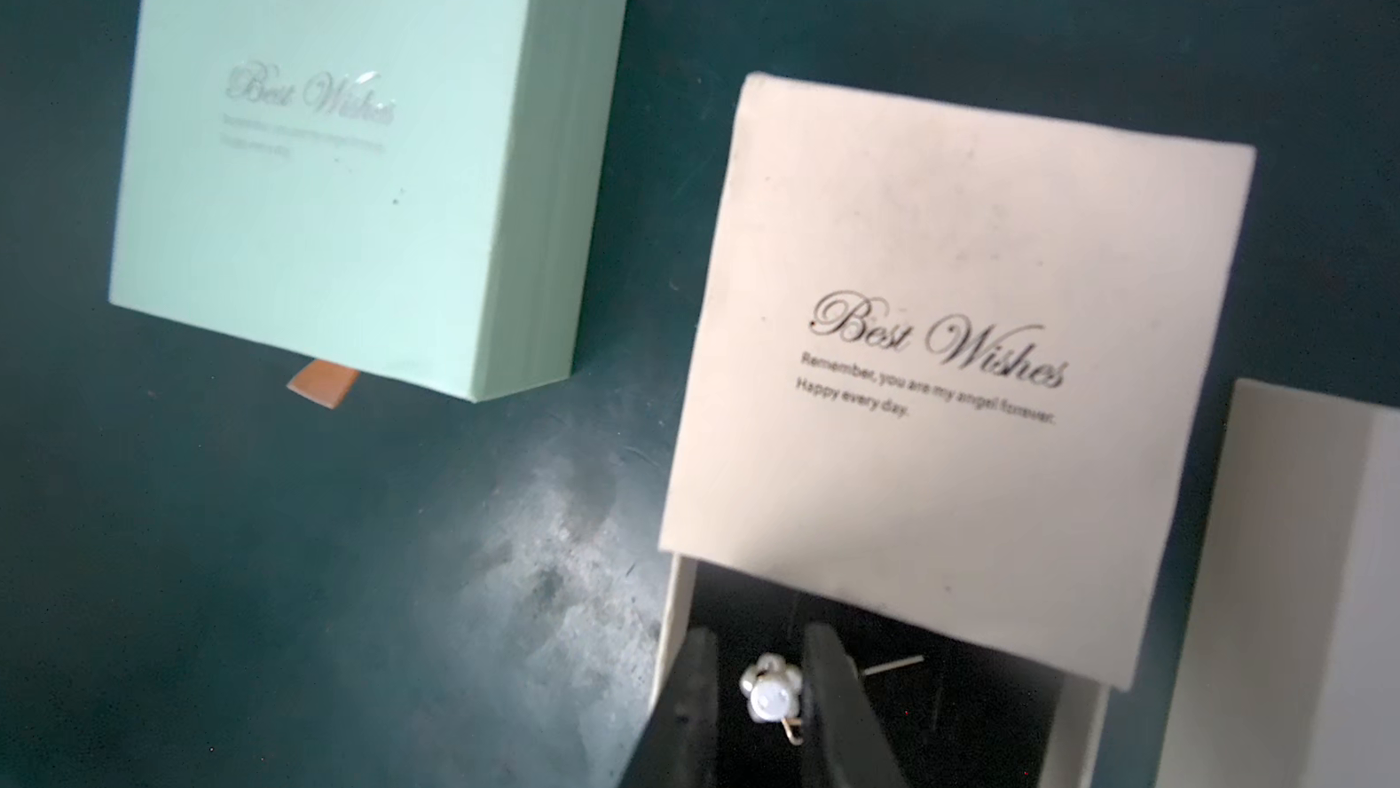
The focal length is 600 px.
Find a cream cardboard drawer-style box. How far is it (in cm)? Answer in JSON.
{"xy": [970, 275], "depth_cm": 9.9}
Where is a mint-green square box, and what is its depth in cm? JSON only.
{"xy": [384, 16], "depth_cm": 12.1}
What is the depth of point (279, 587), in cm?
17.4
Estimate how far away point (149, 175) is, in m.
0.133
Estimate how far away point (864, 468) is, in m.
0.102
